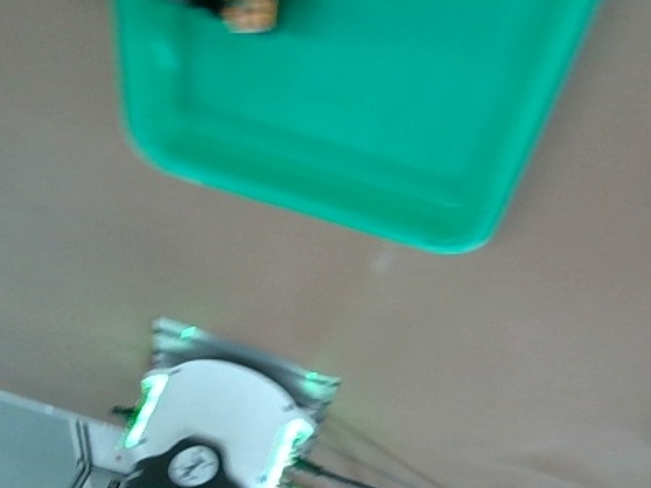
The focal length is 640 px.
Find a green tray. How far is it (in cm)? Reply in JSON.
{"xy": [366, 129], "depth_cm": 44.5}
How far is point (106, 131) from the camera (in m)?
0.48
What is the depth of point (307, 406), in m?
0.70
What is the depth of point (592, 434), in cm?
65.9
